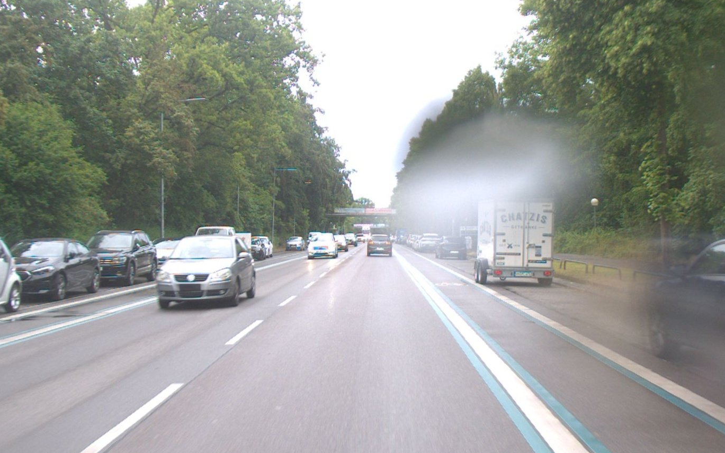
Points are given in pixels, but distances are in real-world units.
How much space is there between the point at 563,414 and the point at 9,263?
1370 centimetres

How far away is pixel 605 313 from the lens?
16927mm

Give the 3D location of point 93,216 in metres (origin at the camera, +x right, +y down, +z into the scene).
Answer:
(-11.11, -0.38, 35.69)

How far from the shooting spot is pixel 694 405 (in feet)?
25.0

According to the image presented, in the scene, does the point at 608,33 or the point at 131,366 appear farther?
the point at 608,33

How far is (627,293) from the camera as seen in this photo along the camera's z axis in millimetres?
20996

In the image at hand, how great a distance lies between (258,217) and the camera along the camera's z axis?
248 ft

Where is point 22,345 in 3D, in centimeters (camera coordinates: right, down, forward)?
(-470, 157, 1198)

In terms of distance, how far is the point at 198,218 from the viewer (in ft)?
177

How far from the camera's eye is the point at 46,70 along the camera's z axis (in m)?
37.5

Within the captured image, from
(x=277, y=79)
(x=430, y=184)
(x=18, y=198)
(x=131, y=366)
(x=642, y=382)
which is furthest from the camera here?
(x=430, y=184)

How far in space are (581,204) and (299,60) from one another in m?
24.5

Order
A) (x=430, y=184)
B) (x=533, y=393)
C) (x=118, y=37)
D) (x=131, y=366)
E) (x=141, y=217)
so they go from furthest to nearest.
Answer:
(x=430, y=184) → (x=141, y=217) → (x=118, y=37) → (x=131, y=366) → (x=533, y=393)

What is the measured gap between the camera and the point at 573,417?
7097 millimetres

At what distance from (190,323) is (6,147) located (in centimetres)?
1692

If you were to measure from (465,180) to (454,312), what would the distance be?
139 feet

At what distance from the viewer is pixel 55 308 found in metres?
18.5

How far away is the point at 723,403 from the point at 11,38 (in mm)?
29423

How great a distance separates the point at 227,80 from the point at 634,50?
37031 mm

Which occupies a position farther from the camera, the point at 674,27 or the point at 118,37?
the point at 118,37

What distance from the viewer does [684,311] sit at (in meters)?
10.2

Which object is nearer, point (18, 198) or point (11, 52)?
point (18, 198)

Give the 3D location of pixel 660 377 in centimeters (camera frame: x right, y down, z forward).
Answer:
(322, 155, 915)
